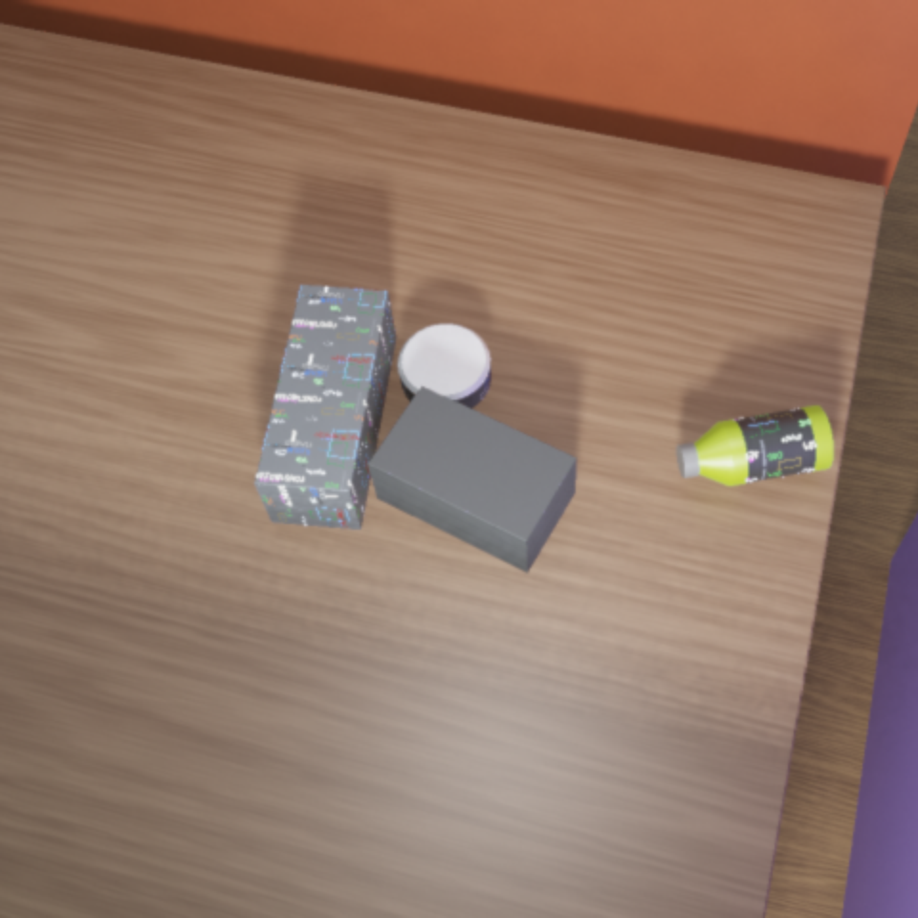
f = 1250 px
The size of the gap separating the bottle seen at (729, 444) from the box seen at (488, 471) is 0.093 m.
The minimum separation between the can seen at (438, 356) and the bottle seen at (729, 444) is 0.185 m.
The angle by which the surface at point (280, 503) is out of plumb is 0 deg.
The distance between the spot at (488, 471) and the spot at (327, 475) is 0.135 m.
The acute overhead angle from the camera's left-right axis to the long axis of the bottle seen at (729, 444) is 9 deg.
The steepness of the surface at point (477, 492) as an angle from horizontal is 0 deg.
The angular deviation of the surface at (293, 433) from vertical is 90 deg.
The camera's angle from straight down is 29 deg.
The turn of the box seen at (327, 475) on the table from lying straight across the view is 83 deg.
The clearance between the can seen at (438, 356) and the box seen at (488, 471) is 0.007 m.
